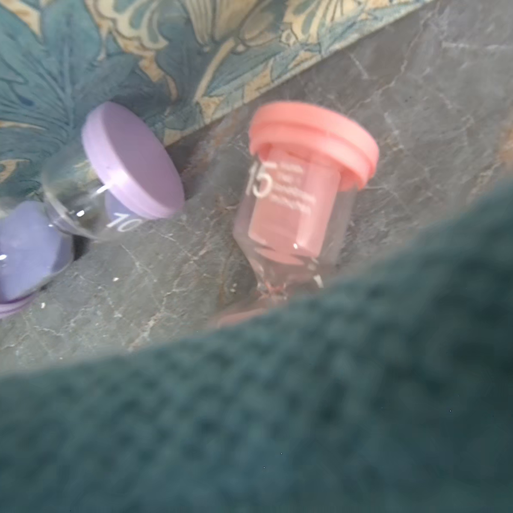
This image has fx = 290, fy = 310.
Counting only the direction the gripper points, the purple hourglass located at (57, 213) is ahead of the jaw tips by 39 mm.
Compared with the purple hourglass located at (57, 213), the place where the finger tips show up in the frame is lower.
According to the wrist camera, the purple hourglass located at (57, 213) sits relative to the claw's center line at 53 mm up.
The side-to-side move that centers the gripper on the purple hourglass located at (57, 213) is 85 mm to the left.
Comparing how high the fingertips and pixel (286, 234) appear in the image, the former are lower.
